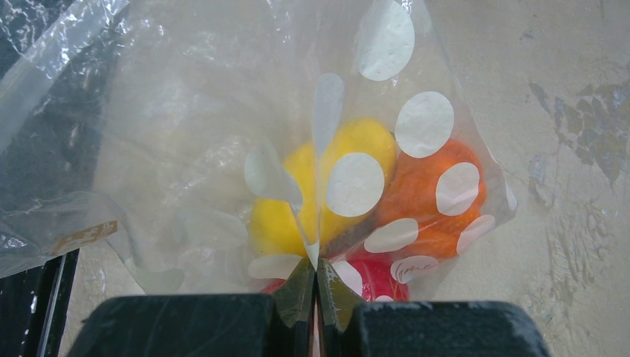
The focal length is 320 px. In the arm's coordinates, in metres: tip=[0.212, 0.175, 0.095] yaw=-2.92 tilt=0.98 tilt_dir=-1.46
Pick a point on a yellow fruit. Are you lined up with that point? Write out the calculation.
Yellow fruit: pixel (362, 137)
Spot straight below the gripper: (296, 261)
Error right in the image ≈ 0.020 m
Error up in the image ≈ 0.056 m
Image right, in the arm's axes = (cos(yaw), sin(yaw)) = (cos(-2.92), sin(-2.92)) = (-0.976, -0.220)
Image up, in the arm's axes = (-sin(yaw), cos(yaw)) = (0.220, -0.976)
Move = error right × image right + error up × image up = 0.020 × (-0.976, -0.220) + 0.056 × (0.220, -0.976) = (-0.007, -0.059) m
New position = tip + move = (0.212, 0.175) + (-0.007, -0.059) = (0.205, 0.116) m
Distance to move = √((-0.007)² + (-0.059)²) = 0.059 m
Lined up (within 0.02 m)? 0.059 ≥ 0.02, so no
